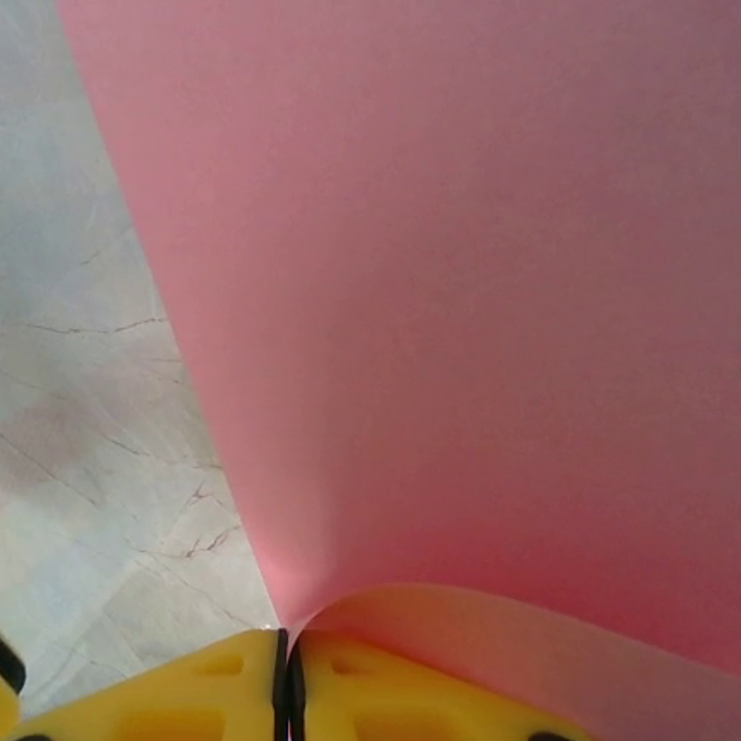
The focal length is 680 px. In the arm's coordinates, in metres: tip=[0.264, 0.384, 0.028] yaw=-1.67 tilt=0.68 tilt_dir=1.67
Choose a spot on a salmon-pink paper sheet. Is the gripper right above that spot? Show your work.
Salmon-pink paper sheet: at (493, 251)
Spot straight below the gripper: (332, 613)
Offset right in the image: about 0.013 m
Offset up in the image: about 0.058 m
Image right, in the arm's axes = (cos(yaw), sin(yaw)) = (cos(-1.67), sin(-1.67)) = (-0.099, -0.995)
Image up, in the arm's axes = (-sin(yaw), cos(yaw)) = (0.995, -0.099)
Move = offset right * image right + offset up * image up = 0.013 * (-0.099, -0.995) + 0.058 * (0.995, -0.099) = (0.056, -0.019) m
Target = tip + move = (0.264, 0.384) + (0.056, -0.019) = (0.320, 0.365) m
Length of the move = sqrt(0.056^2 + (-0.019)^2) = 0.059 m
Lined up (within 0.02 m)? 0.059 >= 0.02, so no
